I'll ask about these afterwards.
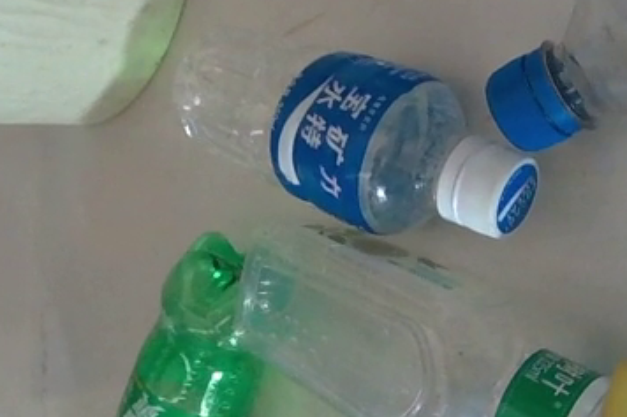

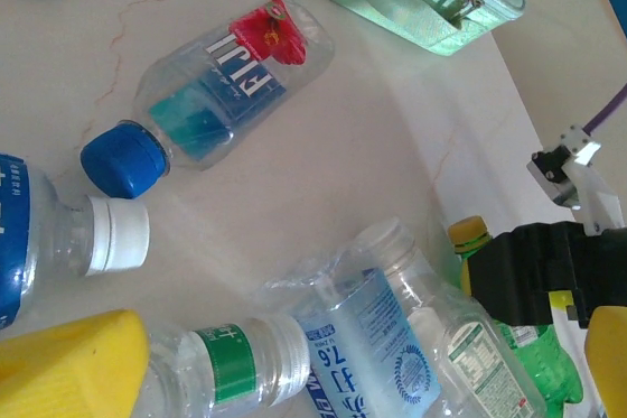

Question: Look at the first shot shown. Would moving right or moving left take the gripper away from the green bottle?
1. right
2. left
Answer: 1

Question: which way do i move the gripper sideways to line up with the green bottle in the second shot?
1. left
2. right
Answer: 2

